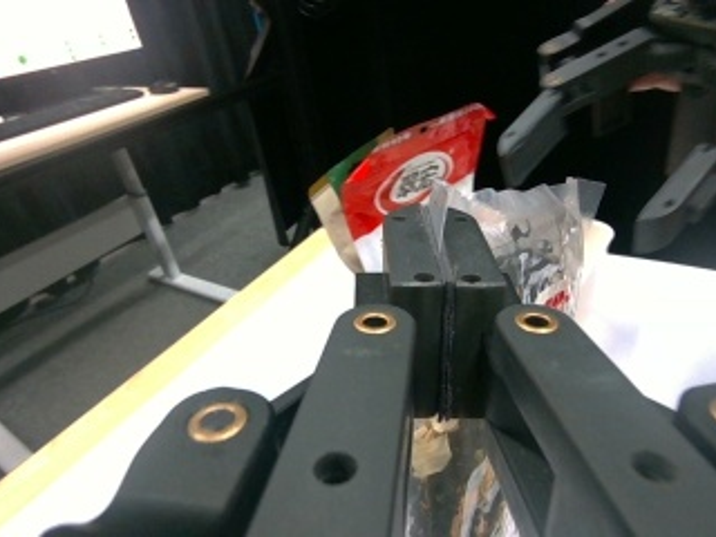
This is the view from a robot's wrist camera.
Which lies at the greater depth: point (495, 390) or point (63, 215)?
Point (63, 215).

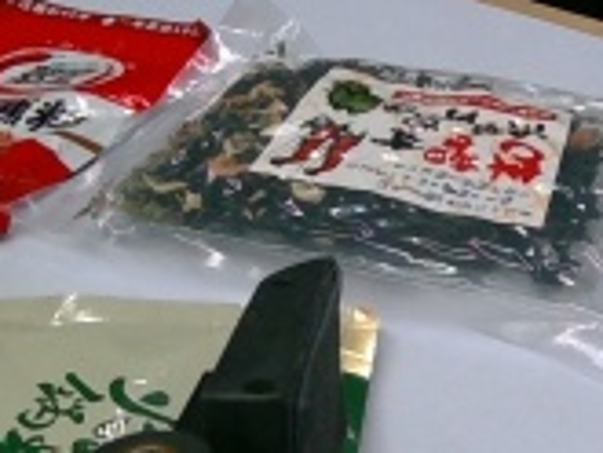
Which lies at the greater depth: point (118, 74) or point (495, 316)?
Point (118, 74).

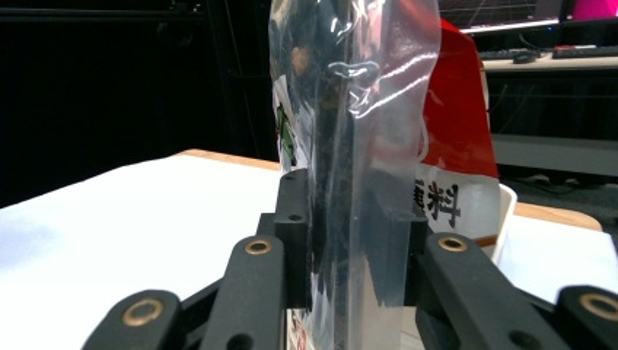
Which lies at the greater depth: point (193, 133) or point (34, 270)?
Point (193, 133).

